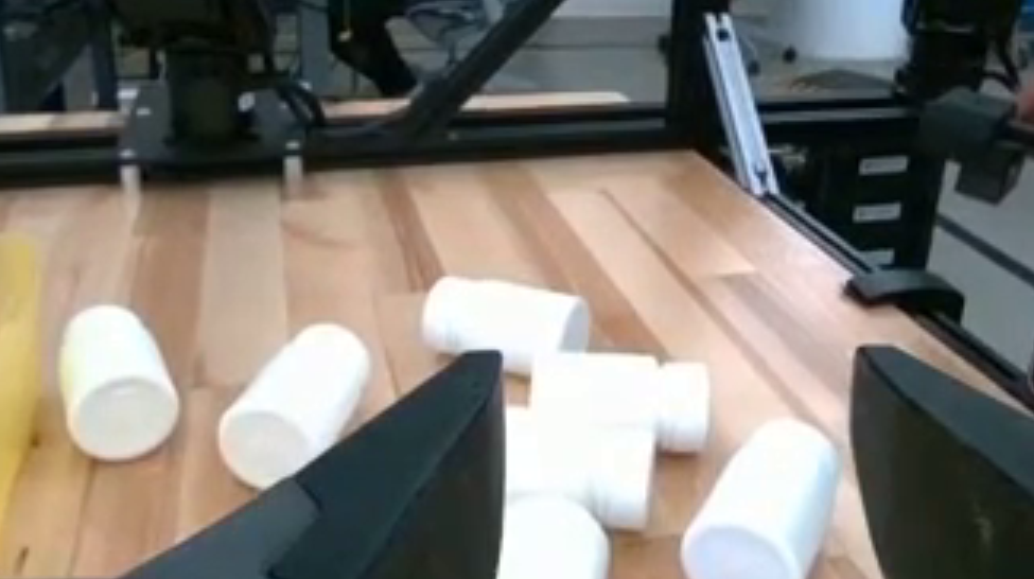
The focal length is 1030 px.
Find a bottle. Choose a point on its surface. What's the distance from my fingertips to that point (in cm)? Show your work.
Where the fingertips would meet: at (692, 397), depth: about 11.0 cm
Bottle: at (287, 415), depth: about 38.1 cm
Ahead = object depth - fingertip depth = 38.1 - 11.0 = 27.1 cm
Right of the fingertips: about -12.4 cm
Down from the fingertips: about 5.4 cm
Straight-line distance = sqrt(ahead^2 + right^2 + down^2) = sqrt(27.1^2 + (-12.4)^2 + 5.4^2) = 30.3 cm
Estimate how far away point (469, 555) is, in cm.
8.7
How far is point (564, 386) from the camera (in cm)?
40.8
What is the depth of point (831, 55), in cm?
375.7
